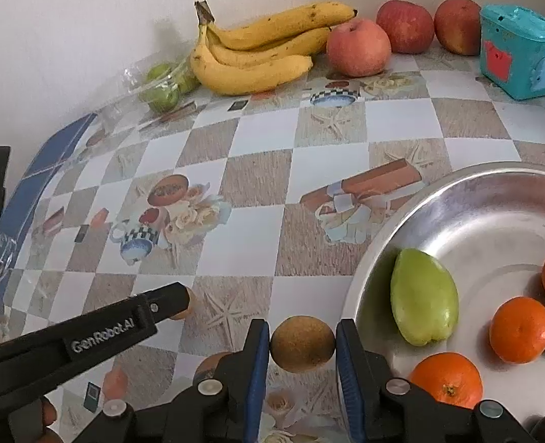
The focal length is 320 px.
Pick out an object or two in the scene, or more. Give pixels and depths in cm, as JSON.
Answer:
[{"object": "metal bowl", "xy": [505, 183], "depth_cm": 16.3}]

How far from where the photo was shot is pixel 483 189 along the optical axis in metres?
0.17

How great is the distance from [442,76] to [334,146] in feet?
0.53

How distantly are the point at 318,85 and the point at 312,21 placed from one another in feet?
0.31

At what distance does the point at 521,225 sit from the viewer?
0.539 feet

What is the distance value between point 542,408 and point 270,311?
18.6 centimetres

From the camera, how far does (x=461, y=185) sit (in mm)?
169

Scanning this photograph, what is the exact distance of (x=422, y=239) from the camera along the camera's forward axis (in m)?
0.17

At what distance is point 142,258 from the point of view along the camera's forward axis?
26.9 cm

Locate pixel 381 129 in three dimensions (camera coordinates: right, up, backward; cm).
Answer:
(9.4, 8.3, -25.7)

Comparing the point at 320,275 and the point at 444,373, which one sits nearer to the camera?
the point at 444,373

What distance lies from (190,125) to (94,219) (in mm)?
162

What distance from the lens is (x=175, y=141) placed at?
0.35 meters

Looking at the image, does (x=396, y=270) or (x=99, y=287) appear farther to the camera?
(x=99, y=287)

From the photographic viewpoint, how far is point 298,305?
0.641 feet

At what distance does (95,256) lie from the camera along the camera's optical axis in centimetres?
29.8

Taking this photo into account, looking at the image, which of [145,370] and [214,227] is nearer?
[145,370]

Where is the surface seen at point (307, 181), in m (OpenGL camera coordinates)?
(0.028, 0.033, -0.251)
